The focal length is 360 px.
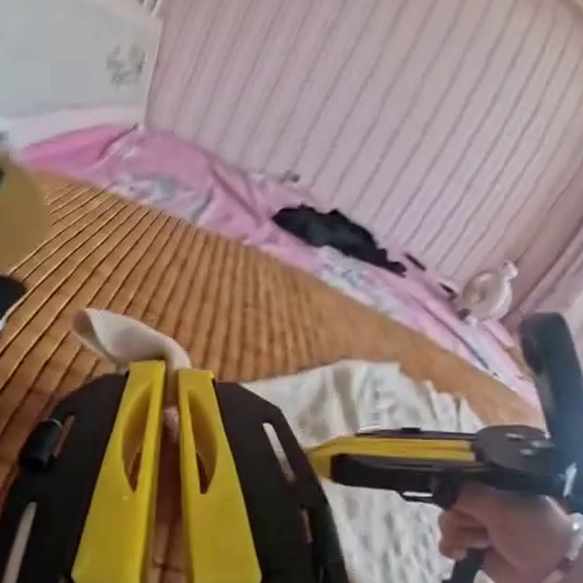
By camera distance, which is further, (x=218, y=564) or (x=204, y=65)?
(x=204, y=65)

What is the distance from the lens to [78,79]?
94.3 centimetres

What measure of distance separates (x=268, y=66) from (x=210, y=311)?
1.608 meters

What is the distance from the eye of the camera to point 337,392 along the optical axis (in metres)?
0.535

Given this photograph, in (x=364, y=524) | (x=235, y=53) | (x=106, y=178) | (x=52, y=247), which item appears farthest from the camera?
(x=235, y=53)

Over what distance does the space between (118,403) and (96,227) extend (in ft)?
2.035

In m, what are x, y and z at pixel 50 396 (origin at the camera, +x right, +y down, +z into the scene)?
(-0.228, 0.097, 0.284)

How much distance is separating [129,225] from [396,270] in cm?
113.3

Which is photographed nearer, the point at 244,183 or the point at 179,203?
the point at 179,203

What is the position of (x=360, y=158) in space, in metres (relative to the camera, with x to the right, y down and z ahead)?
(0.392, -0.710, 1.946)

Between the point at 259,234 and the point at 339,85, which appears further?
the point at 339,85

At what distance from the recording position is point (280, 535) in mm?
63

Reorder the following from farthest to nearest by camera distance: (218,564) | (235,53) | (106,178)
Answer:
1. (235,53)
2. (106,178)
3. (218,564)

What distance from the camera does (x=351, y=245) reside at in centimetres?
136.6

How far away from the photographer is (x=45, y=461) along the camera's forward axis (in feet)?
0.201

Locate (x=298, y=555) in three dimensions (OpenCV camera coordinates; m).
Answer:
(0.005, 0.050, 0.060)

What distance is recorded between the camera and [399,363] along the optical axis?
798mm

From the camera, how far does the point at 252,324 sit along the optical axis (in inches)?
23.36

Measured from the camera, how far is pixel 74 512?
0.054 metres

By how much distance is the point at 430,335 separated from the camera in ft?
3.638

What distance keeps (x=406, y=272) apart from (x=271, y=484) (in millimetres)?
1651

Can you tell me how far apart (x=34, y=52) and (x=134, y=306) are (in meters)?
0.781

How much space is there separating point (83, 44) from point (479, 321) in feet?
5.950
